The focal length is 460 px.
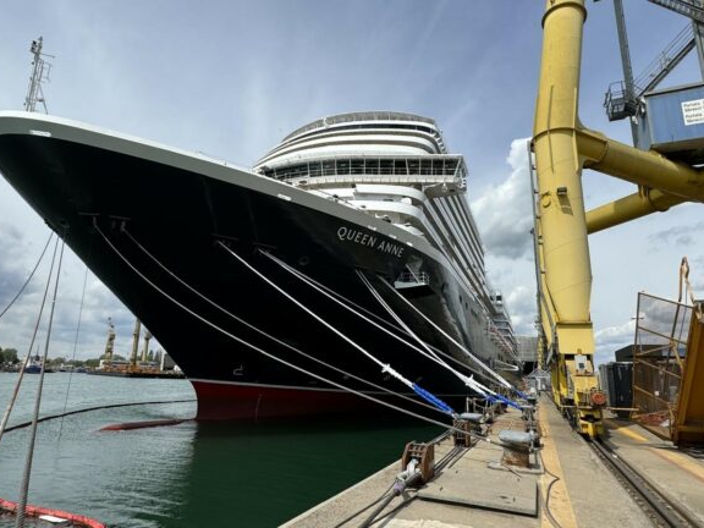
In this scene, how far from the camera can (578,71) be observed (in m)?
12.7

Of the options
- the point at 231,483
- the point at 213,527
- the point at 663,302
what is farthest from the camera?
the point at 663,302

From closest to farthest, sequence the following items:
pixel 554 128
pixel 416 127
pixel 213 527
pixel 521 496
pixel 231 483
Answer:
pixel 521 496
pixel 213 527
pixel 231 483
pixel 554 128
pixel 416 127

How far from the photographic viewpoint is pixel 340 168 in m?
18.6

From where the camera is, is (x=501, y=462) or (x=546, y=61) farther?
(x=546, y=61)

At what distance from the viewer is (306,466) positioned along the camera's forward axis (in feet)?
31.0

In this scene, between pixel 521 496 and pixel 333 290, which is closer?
pixel 521 496

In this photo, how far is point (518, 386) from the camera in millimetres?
47776

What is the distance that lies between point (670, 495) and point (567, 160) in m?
8.58

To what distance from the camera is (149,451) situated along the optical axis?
1045 centimetres

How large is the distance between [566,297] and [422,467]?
7.74 meters

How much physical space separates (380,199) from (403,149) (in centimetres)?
540

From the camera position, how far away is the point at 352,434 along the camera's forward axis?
12.9m

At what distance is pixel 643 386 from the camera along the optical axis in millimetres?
11908

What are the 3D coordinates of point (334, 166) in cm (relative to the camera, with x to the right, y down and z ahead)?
(-76, -392, 1840)

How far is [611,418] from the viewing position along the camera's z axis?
14426mm

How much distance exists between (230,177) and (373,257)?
4.28 meters

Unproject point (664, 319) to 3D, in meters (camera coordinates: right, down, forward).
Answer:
(6.59, 1.18, 10.26)

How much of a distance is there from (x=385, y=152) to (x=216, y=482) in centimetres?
1457

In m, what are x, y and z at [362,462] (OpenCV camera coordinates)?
(0.20, 4.36, 10.06)

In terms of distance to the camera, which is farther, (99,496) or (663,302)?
(663,302)

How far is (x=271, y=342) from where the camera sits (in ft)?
40.8

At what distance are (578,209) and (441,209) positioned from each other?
29.2 ft
